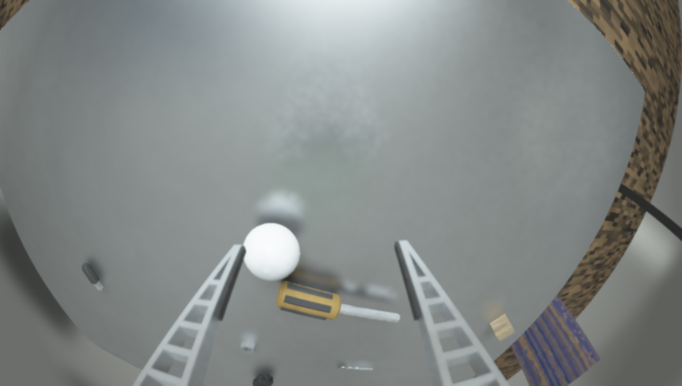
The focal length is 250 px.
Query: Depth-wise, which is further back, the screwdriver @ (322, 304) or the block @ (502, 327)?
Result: The block.
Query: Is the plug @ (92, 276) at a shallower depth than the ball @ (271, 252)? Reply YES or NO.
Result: NO.
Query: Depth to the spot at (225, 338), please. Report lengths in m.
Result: 0.274 m.
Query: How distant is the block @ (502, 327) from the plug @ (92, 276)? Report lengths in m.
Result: 0.612 m.
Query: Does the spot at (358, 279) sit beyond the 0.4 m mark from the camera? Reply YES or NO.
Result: NO.
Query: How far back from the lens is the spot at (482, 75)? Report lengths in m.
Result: 0.140 m.
